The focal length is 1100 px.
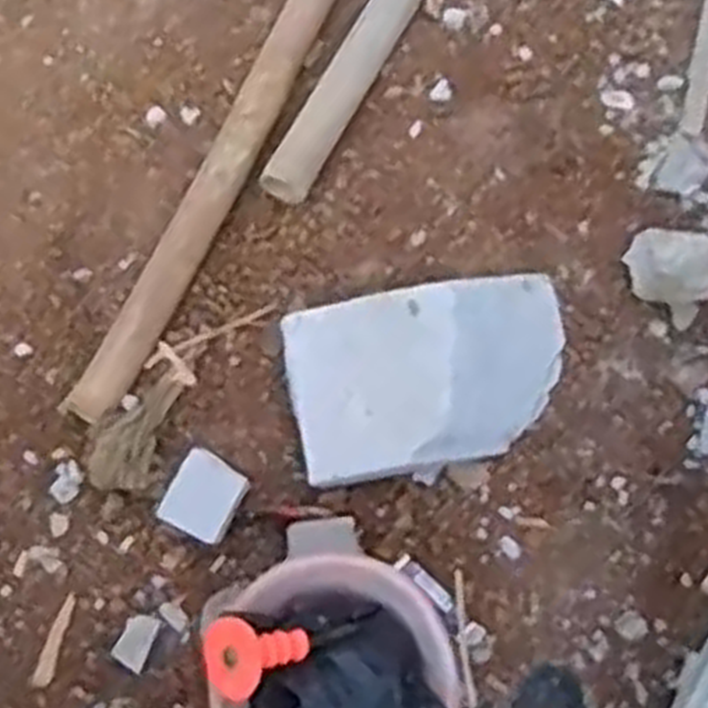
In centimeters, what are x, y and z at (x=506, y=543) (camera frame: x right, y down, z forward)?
(17.9, 22.4, 130.9)

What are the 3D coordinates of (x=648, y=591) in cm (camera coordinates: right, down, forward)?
(33.9, 27.4, 129.1)

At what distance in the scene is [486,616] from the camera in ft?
4.201

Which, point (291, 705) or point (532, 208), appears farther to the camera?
point (532, 208)

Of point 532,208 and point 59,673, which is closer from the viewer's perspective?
point 59,673

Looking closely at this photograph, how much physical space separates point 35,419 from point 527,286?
616 millimetres

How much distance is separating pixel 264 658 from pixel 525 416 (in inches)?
17.78

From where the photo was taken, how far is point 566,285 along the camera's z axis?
1407mm

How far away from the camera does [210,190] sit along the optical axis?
4.499ft

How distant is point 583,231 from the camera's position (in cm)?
142.9

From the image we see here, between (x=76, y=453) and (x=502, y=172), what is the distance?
65.0 centimetres

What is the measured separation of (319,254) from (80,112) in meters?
0.386

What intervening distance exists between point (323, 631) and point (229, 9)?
863 millimetres

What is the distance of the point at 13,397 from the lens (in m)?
1.324

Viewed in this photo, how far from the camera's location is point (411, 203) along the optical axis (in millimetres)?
1434

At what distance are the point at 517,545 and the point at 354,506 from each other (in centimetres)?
20.0

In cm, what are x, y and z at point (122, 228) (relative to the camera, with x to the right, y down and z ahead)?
(-30.2, -16.4, 141.6)

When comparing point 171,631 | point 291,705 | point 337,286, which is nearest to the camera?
point 291,705

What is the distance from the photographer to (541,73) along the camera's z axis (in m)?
1.514

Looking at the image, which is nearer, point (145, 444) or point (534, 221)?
point (145, 444)

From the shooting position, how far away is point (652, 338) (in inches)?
55.02

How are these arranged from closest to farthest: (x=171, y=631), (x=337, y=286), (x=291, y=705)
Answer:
(x=291, y=705) < (x=171, y=631) < (x=337, y=286)

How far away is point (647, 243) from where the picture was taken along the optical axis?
1369 mm
